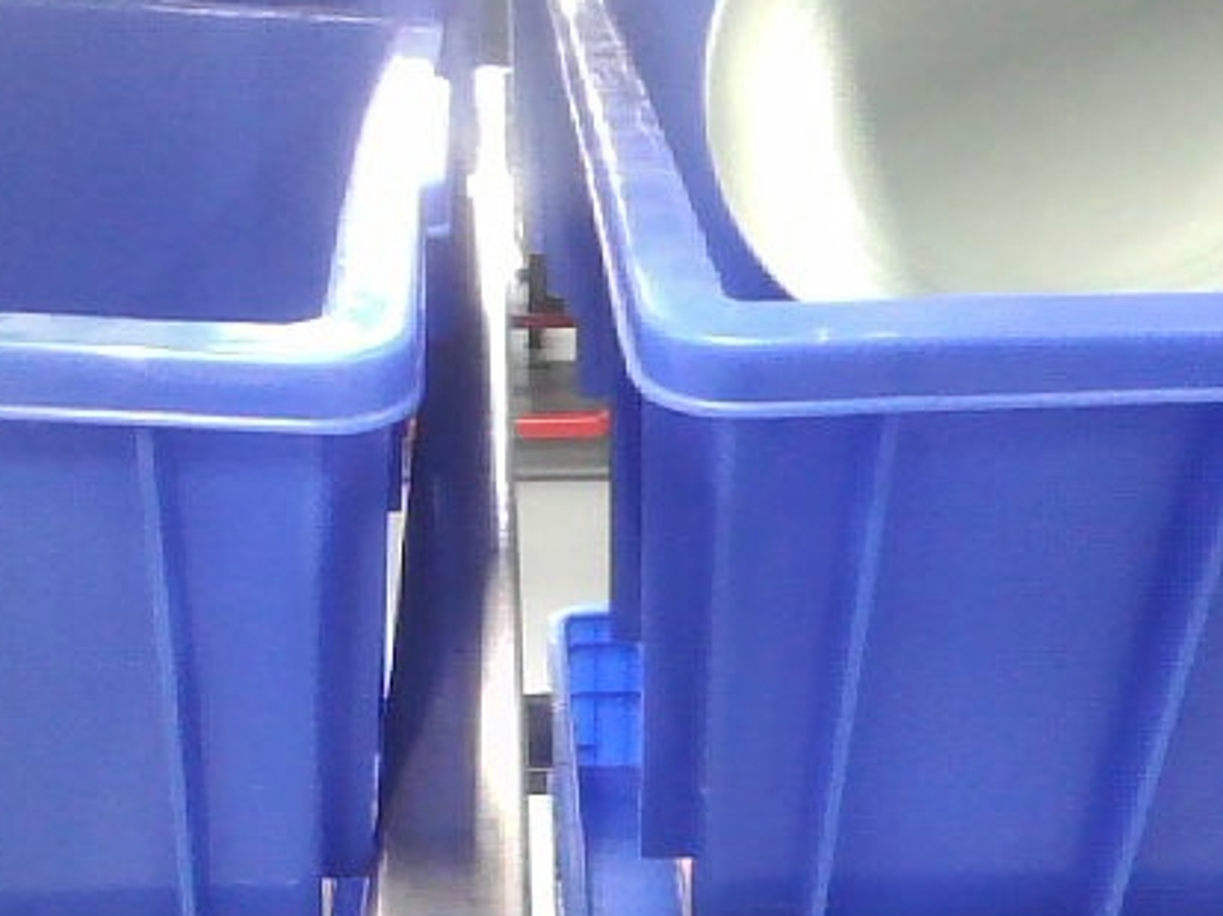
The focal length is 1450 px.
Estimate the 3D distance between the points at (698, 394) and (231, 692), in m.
0.118
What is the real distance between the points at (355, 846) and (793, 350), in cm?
17.5
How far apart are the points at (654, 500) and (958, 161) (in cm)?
20.9
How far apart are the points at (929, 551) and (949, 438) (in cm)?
2.4
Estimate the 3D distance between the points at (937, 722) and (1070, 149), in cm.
21.8
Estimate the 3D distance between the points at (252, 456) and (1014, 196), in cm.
27.6
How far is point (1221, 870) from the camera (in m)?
0.337
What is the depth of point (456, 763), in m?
0.391
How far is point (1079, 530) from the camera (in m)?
0.287
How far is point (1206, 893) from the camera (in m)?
0.339
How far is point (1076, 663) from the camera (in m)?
0.306
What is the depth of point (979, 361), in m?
0.250
